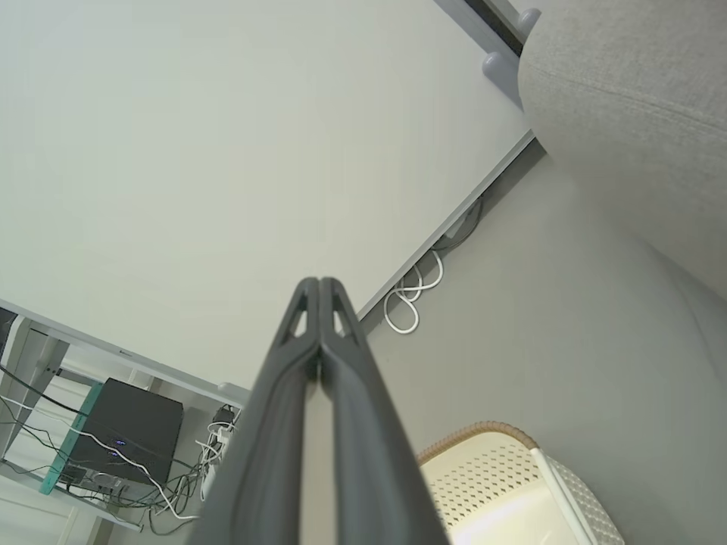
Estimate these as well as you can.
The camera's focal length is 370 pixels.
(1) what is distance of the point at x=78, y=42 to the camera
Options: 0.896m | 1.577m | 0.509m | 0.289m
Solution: 0.509m
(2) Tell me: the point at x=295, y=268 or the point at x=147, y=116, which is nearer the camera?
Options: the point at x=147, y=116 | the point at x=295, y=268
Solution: the point at x=147, y=116
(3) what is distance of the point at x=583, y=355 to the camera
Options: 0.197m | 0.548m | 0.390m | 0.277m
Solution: 0.548m
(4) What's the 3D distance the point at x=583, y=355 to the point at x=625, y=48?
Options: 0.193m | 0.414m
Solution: 0.414m
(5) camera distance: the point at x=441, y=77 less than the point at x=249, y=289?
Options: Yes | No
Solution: Yes
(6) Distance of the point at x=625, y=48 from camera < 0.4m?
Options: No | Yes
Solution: Yes
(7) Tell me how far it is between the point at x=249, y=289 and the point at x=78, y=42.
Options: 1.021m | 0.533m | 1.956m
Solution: 0.533m
